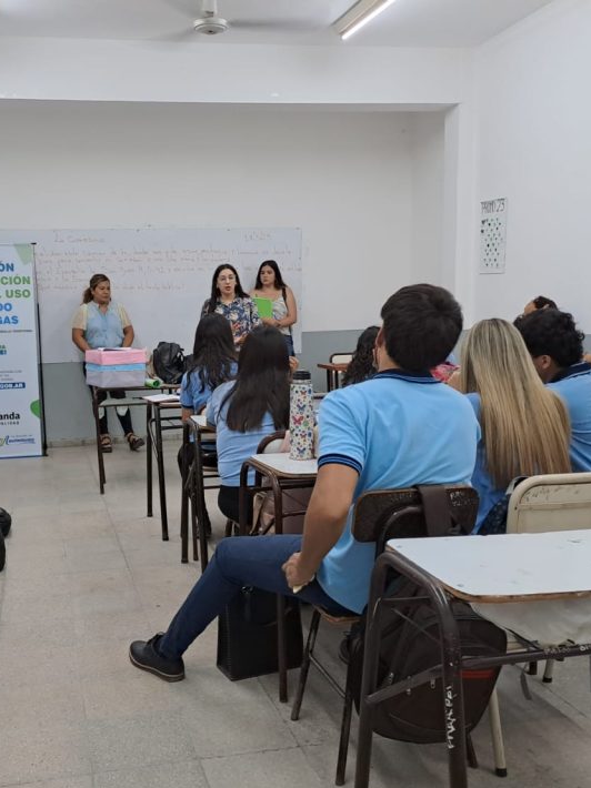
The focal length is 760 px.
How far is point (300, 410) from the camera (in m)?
2.516
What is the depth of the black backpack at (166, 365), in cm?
611.3
